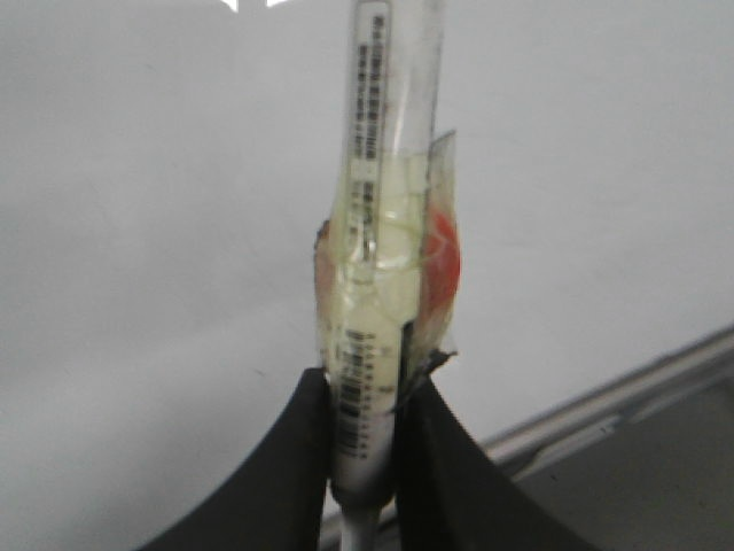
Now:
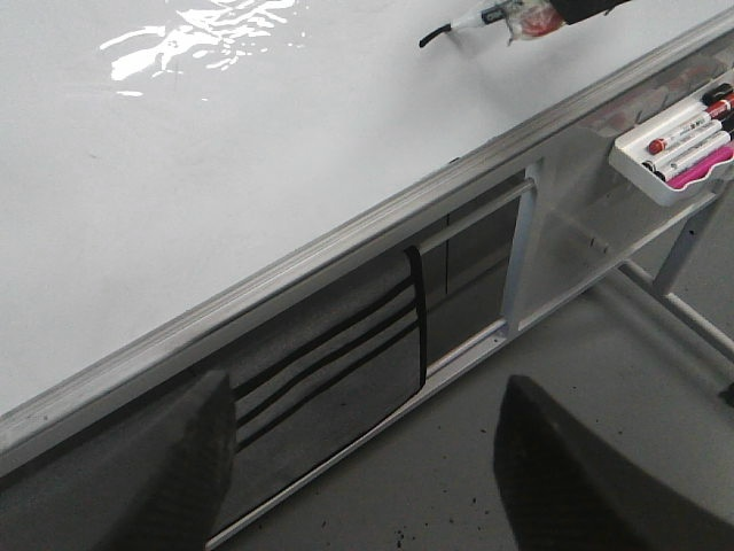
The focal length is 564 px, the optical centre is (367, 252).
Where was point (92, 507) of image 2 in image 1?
on the gripper
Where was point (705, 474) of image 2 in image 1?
out of view
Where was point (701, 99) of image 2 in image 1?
out of view
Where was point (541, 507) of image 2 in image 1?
on the gripper
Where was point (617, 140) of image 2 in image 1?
out of view
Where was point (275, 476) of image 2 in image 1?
out of view
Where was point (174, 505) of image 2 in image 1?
on the gripper
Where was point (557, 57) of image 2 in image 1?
out of view
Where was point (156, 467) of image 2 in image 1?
on the gripper
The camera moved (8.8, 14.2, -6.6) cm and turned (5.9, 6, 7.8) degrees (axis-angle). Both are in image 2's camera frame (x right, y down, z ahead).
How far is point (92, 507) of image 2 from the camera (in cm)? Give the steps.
Same point in image 1: it moves with the camera, so can't triangulate
Depth by eye ≈ 6.7 cm
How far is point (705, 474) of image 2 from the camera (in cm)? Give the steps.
Same point in image 1: out of view, so can't triangulate
Depth by eye ≈ 102.2 cm
